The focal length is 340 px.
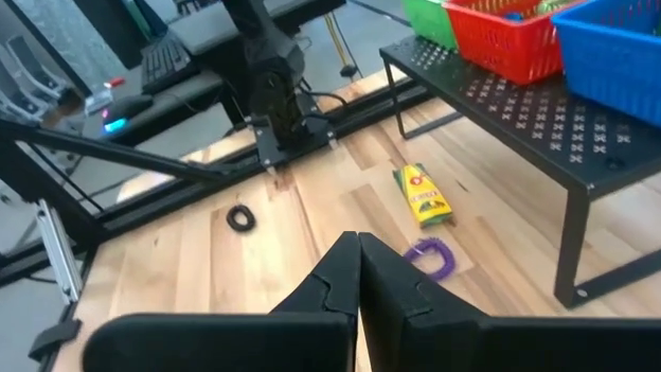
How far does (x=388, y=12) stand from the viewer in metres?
3.634

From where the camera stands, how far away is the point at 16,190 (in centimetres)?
47.3

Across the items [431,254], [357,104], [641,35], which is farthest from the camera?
[357,104]

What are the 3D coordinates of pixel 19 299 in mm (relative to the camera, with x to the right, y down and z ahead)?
(-471, 172, 513)

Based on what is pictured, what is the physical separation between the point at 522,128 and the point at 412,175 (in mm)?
187

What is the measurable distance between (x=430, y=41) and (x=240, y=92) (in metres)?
0.585

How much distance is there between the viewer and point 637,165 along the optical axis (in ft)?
0.619

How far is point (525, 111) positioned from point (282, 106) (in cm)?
33.3

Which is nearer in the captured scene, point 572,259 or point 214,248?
point 572,259

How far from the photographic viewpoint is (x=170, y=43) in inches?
45.58

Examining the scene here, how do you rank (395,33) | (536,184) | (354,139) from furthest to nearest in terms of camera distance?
(395,33), (354,139), (536,184)

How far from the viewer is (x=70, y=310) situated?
45.4 cm

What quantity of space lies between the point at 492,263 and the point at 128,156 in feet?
1.595

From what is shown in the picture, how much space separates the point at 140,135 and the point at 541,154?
31.50 inches

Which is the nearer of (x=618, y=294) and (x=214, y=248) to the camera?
(x=618, y=294)

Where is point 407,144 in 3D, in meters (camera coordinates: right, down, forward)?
(0.111, -0.060, 0.498)

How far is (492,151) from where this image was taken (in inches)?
17.07

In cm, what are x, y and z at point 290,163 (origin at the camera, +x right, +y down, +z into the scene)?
(-6.4, -3.6, 55.5)

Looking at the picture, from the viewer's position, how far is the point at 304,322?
0.108 feet

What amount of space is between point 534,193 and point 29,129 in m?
0.620

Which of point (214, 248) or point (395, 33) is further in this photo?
point (395, 33)

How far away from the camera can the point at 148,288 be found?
43.9 cm

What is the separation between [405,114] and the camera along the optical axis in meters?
0.558
